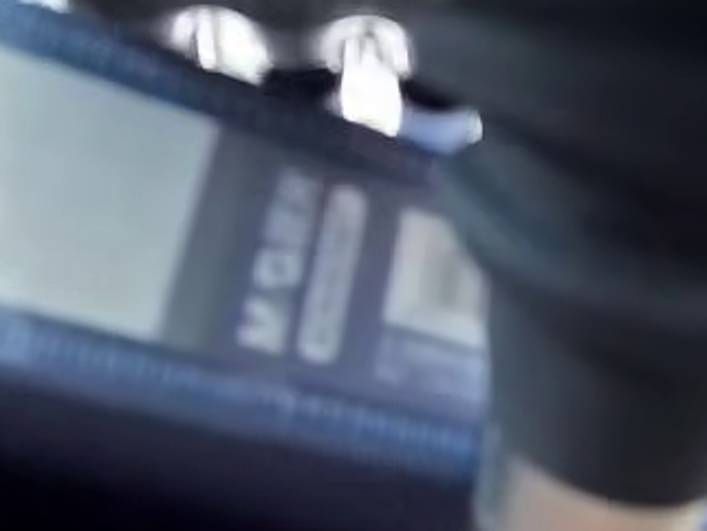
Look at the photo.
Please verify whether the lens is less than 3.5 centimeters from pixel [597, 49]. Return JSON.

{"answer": false}

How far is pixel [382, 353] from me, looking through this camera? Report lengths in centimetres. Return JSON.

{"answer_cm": 8.4}

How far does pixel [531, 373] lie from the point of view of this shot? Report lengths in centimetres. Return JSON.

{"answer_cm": 5.8}

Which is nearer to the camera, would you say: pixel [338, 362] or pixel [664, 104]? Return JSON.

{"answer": "pixel [664, 104]"}

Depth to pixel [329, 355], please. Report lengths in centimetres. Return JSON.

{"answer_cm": 8.3}

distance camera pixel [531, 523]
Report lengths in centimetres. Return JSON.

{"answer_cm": 6.7}

